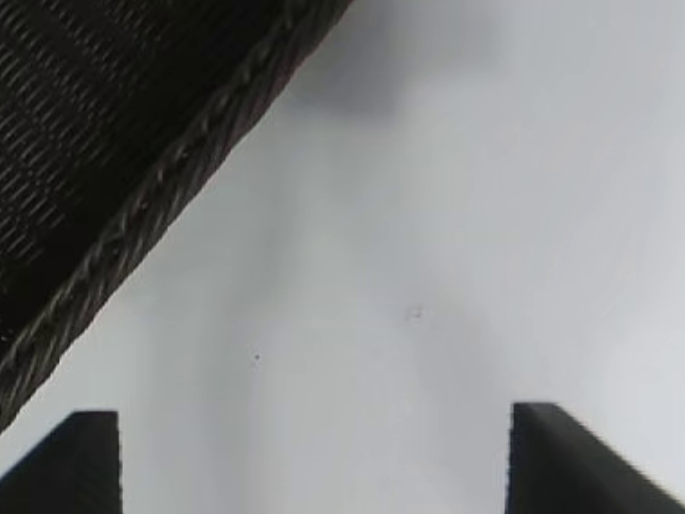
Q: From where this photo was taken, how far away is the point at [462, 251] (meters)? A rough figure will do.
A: 0.35
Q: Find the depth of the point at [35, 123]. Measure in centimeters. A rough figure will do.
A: 39
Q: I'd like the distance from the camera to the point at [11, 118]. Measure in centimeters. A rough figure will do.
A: 39
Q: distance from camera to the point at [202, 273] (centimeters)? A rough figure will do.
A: 38
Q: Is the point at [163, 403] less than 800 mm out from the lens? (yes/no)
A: Yes.
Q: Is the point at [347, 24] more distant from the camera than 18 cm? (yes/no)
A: Yes.
